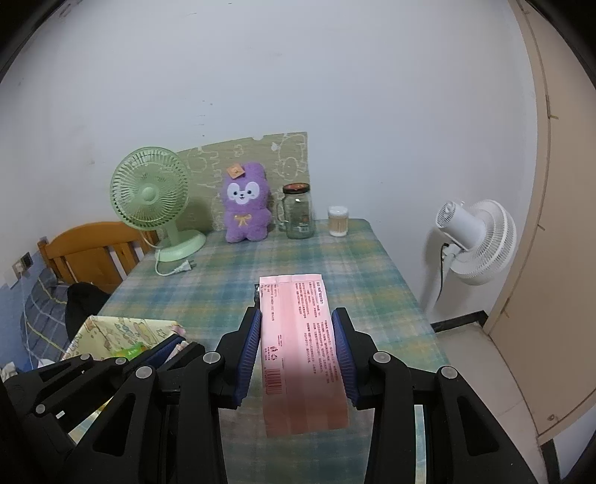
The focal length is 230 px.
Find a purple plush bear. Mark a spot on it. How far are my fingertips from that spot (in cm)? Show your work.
Where the fingertips would meet: at (297, 319), depth ≈ 12.9 cm
Purple plush bear: at (247, 217), depth ≈ 60.7 cm
Forward = object depth - fingertip depth = 60.7 - 12.9 = 47.8 cm
Right of the fingertips ≈ -13.3 cm
Down from the fingertips ≈ -14.2 cm
Distance = √(forward² + right² + down²) = √(47.8² + (-13.3)² + (-14.2)²) = 51.6 cm
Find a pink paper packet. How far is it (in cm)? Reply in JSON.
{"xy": [303, 385], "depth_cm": 9.6}
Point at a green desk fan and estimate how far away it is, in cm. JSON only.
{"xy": [149, 182], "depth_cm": 44.7}
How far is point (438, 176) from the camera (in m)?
0.647
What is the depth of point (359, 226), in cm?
66.9
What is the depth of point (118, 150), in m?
0.558
